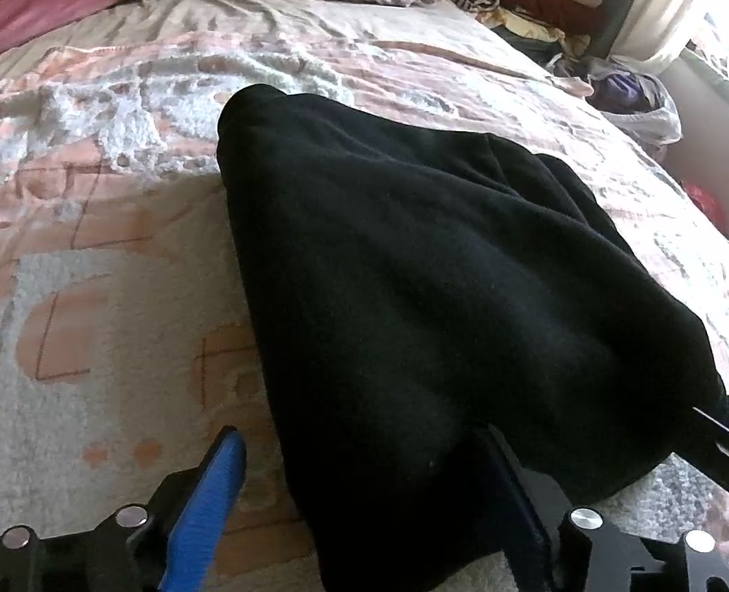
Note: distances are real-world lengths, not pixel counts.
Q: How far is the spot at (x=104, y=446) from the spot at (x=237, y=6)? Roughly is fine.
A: 707 millimeters
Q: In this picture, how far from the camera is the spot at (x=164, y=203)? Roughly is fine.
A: 218 millimeters
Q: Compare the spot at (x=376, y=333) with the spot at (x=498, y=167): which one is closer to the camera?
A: the spot at (x=376, y=333)
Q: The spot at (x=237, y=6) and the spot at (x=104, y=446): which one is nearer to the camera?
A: the spot at (x=104, y=446)
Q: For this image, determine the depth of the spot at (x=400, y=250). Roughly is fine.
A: 144 millimeters
